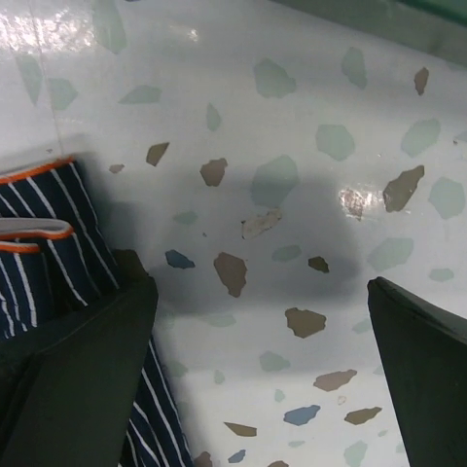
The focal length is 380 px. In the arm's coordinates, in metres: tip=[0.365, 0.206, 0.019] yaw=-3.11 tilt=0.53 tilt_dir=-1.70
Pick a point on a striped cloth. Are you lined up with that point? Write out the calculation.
Striped cloth: at (64, 248)
Going straight down, the gripper lands at: (258, 277)
Gap right in the image ≈ -0.060 m
Gap up in the image ≈ 0.027 m
Image right, in the arm's axes = (cos(yaw), sin(yaw)) = (cos(-3.11), sin(-3.11)) = (-1.000, -0.032)
Image up, in the arm's axes = (-sin(yaw), cos(yaw)) = (0.032, -1.000)
Move = gap right · image right + gap up · image up = -0.060 · (-1.000, -0.032) + 0.027 · (0.032, -1.000) = (0.061, -0.025) m
Target = tip + move = (0.365, 0.206) + (0.061, -0.025) = (0.426, 0.181) m
Distance to move = √(0.061² + (-0.025)²) = 0.066 m
Lined up (within 0.02 m)? 0.066 ≥ 0.02, so no
